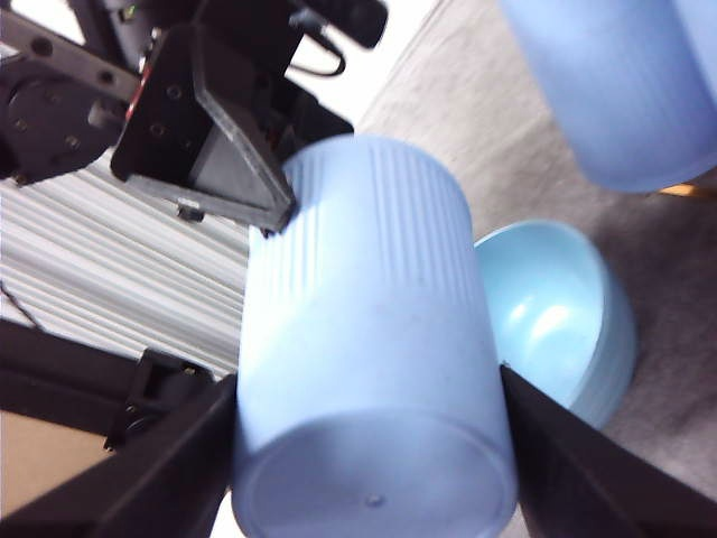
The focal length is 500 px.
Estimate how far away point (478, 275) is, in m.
0.12
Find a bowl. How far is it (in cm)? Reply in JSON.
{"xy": [549, 314], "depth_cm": 26.8}
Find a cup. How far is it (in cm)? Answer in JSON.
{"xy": [359, 336], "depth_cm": 9.1}
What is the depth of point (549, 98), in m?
0.21
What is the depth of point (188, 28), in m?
0.17
